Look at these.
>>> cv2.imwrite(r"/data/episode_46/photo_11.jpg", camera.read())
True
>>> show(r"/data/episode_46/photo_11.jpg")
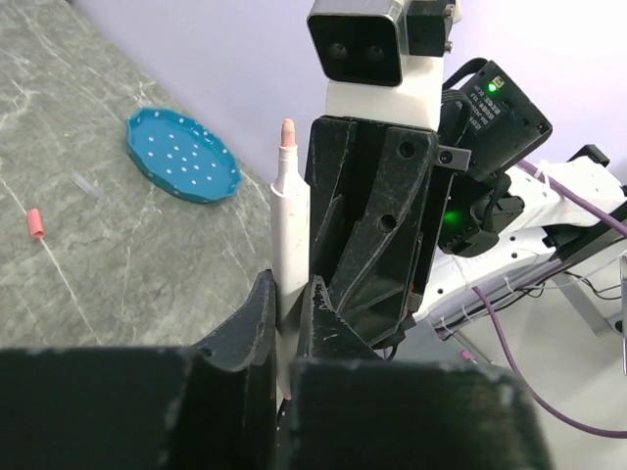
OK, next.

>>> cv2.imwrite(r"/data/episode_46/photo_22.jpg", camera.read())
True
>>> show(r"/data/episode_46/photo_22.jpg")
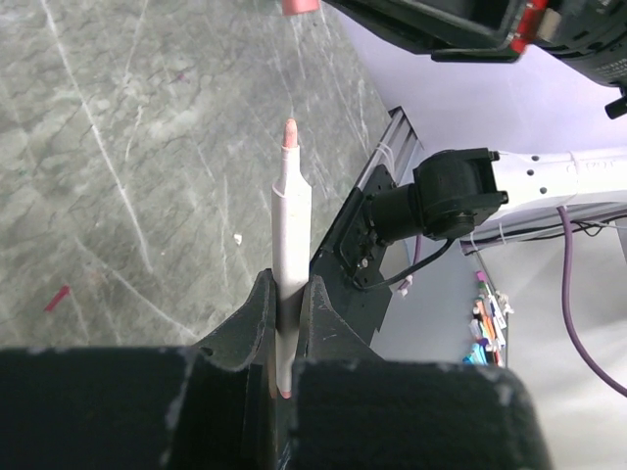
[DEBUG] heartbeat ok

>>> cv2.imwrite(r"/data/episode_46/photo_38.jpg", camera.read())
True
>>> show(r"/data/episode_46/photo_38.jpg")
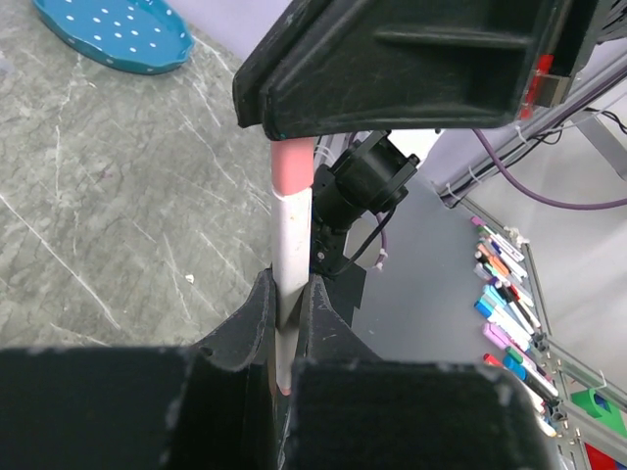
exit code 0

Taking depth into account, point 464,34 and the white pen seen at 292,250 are seventy-four millimetres apart.
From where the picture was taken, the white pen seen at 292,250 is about one hundred seventeen millimetres away.
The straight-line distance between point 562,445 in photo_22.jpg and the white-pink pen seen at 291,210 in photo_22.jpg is one thousand five hundred forty-one millimetres.
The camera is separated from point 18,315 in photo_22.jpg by one hundred eighty-nine millimetres.
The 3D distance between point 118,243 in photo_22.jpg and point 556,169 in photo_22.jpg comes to four hundred millimetres.
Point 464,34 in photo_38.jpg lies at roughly ninety-six millimetres from the camera.
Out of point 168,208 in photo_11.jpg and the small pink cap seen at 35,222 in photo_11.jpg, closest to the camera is the small pink cap seen at 35,222 in photo_11.jpg.
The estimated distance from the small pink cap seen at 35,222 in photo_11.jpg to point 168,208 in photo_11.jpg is one hundred seventy-three millimetres.
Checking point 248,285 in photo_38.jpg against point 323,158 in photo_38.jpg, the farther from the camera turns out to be point 323,158 in photo_38.jpg.
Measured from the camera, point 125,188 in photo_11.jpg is five hundred sixteen millimetres away.
